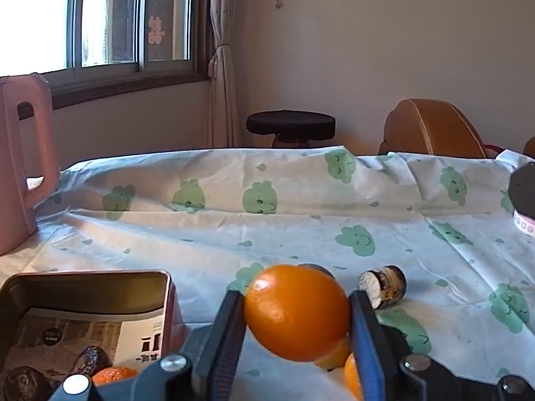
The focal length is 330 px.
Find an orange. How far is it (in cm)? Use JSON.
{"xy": [297, 313], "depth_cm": 10.3}
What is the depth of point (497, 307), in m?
0.256
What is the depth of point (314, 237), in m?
0.375
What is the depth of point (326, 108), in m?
2.475
